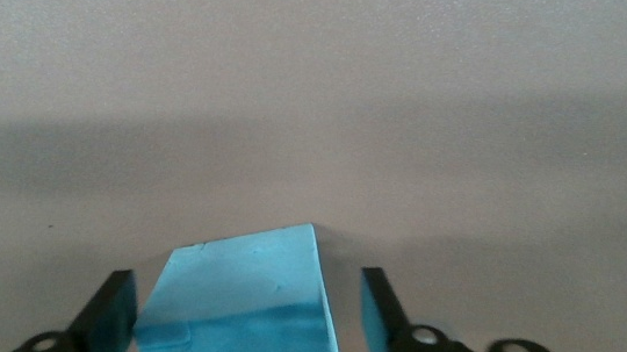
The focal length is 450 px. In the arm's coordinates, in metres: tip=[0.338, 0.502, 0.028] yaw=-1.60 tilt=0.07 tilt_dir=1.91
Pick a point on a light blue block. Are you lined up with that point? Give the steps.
Light blue block: pixel (242, 320)
Where the gripper would land: (249, 280)
Offset right in the image ≈ 0.003 m
Offset up in the image ≈ 0.007 m, after correcting for the viewing angle (in raw pixels, the point is below the landing spot)
Image right, in the arm's axes = (cos(yaw), sin(yaw)) = (cos(-1.60), sin(-1.60)) = (-0.029, -1.000)
Image up, in the arm's axes = (-sin(yaw), cos(yaw)) = (1.000, -0.029)
Move = offset right × image right + offset up × image up = 0.003 × (-0.029, -1.000) + 0.007 × (1.000, -0.029) = (0.007, -0.003) m
Target = tip + move = (0.338, 0.502) + (0.007, -0.003) = (0.345, 0.499) m
Distance to move = √(0.007² + (-0.003)²) = 0.008 m
Lined up (within 0.02 m)? 0.008 < 0.02, so yes
